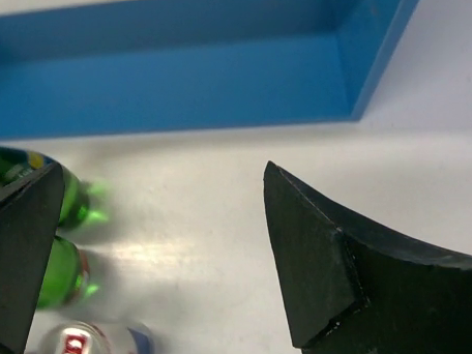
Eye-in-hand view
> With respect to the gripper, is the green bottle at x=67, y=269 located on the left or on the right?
left
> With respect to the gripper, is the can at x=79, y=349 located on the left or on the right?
left
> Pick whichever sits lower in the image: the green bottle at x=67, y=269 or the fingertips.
the green bottle at x=67, y=269
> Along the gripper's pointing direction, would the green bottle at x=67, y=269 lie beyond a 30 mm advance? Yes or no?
yes
